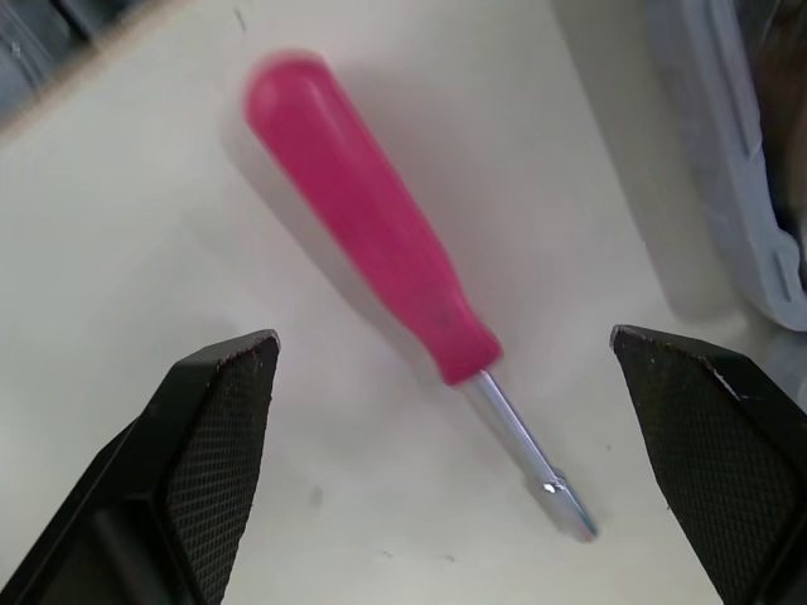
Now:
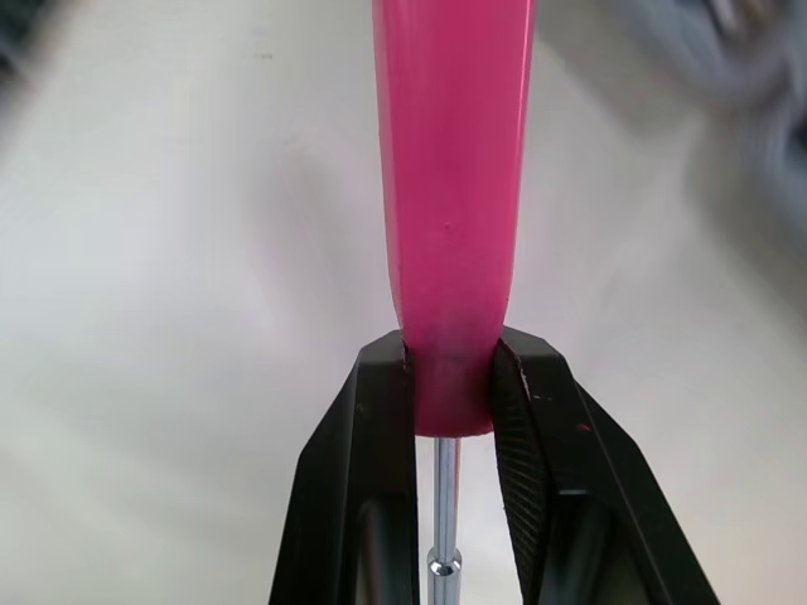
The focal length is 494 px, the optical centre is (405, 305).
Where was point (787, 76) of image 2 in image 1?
out of view
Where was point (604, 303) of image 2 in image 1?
[597, 459]
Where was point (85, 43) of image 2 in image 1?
[143, 48]
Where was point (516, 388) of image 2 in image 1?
on the gripper
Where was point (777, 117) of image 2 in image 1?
out of view
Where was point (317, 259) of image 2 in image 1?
[329, 348]
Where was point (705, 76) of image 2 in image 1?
[773, 297]
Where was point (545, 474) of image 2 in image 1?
on the gripper
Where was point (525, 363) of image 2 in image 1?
on the gripper
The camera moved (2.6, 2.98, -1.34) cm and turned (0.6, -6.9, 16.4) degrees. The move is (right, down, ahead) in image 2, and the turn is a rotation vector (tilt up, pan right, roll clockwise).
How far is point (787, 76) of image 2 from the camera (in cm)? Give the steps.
Same point in image 1: out of view, so can't triangulate
Depth by eye ≈ 12.5 cm
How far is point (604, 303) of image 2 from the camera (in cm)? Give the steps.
Same point in image 1: (597, 459)
Lens distortion: small
Without the rotation = (597, 459) rotated by (-0.6, 6.9, -16.4) degrees = (709, 401)
Disparity in x = 709 - 604 = 105 px
Pixels from centre = 709 - 405 = 304 px
Depth = (focal length · move right - pixels from centre · move ahead) / disparity = (494 · 2.6 - 304 · (-1.34)) / 105 = (1284.4 - (-407.36)) / 105 = 1691.76 / 105 = 16.1 cm
